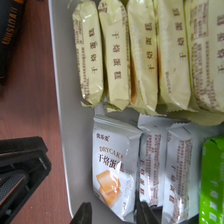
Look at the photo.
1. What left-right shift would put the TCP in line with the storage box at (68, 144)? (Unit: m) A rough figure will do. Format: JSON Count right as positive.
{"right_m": -0.04}
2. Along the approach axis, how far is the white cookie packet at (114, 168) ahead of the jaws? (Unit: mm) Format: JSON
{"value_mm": 34}
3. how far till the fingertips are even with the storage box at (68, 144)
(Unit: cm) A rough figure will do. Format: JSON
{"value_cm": 4}
